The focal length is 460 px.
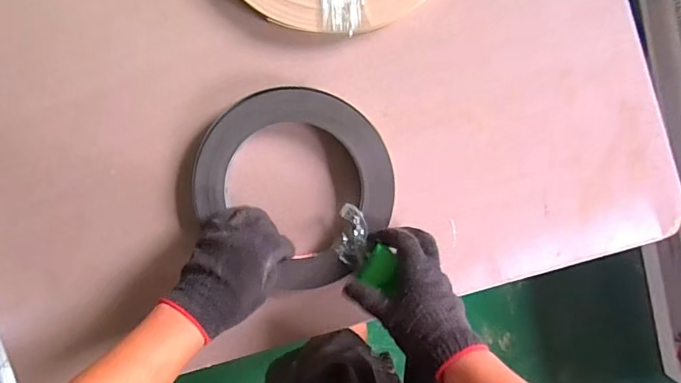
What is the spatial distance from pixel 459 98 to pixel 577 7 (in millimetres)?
161

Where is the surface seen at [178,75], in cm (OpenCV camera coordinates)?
(-20.7, -14.7, 56.6)

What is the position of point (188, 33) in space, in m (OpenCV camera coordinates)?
(-0.190, -0.196, 0.555)

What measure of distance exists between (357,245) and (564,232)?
0.247m

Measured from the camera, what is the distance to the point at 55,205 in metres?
0.594

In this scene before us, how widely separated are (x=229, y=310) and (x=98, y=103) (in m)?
0.341

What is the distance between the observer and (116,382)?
1.233ft

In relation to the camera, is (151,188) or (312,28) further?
(151,188)

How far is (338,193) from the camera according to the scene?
1.855 feet

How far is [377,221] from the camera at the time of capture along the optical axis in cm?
54.9

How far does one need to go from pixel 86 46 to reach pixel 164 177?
20.3 cm

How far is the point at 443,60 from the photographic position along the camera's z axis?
54.4cm

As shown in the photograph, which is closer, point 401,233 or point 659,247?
point 401,233

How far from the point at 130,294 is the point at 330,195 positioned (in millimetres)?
301

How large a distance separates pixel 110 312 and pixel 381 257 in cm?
37.0

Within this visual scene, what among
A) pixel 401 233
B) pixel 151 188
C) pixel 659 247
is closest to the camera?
pixel 401 233

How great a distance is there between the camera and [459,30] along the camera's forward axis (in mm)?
538

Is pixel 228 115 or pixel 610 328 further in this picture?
pixel 610 328

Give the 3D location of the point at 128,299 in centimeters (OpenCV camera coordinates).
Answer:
(-28.4, 14.4, 59.2)

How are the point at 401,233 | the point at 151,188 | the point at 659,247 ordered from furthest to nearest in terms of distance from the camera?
1. the point at 659,247
2. the point at 151,188
3. the point at 401,233

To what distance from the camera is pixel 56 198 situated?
59.4cm

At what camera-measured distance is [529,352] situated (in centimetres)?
134.1

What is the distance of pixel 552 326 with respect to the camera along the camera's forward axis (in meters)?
1.332
